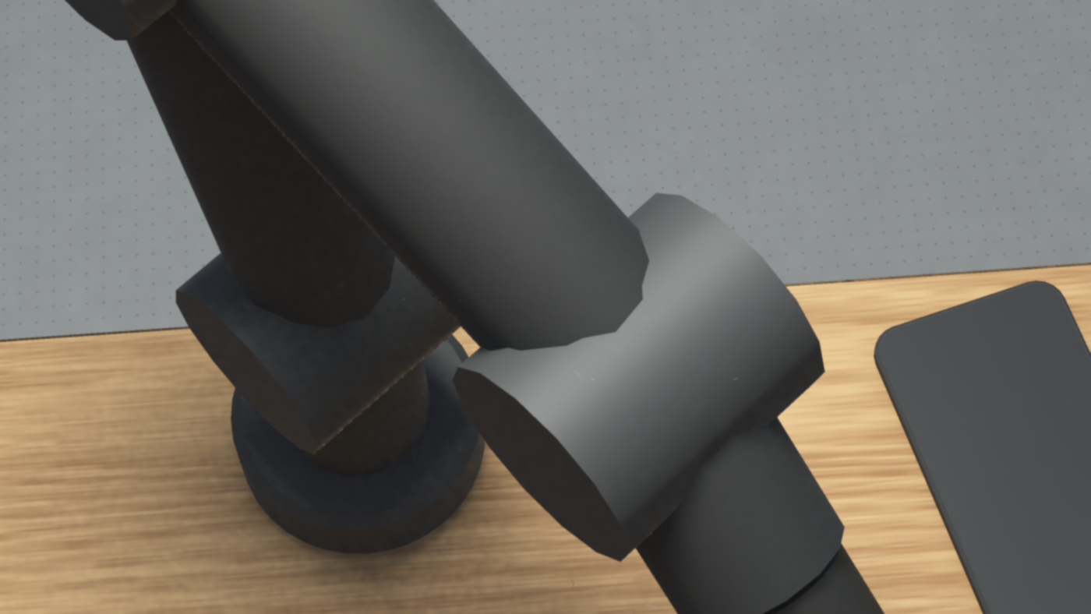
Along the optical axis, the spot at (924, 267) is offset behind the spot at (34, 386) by 0.842 meters.
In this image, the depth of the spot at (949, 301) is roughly 1.050 meters.
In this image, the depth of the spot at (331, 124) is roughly 0.710 meters.
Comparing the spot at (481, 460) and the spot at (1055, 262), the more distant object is the spot at (1055, 262).
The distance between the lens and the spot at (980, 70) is 1.948 meters.
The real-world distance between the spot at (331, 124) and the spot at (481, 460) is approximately 0.329 meters.
